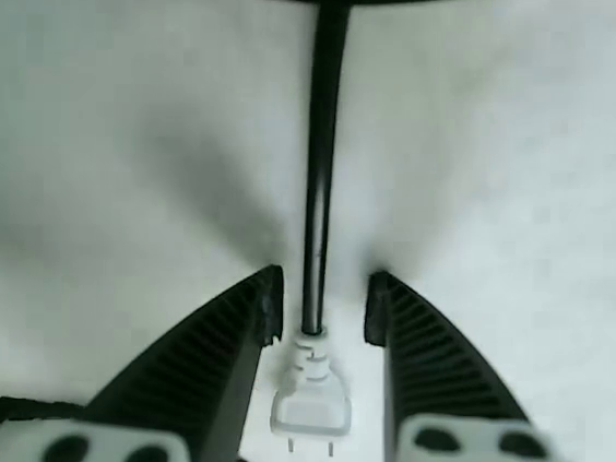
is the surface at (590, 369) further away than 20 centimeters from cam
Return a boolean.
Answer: false
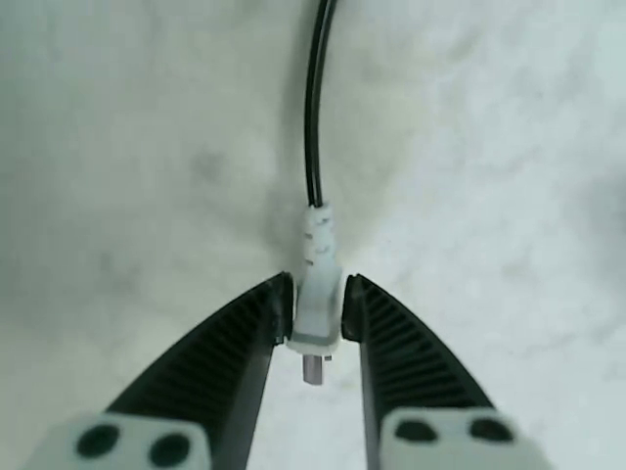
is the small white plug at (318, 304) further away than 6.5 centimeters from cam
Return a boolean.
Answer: true
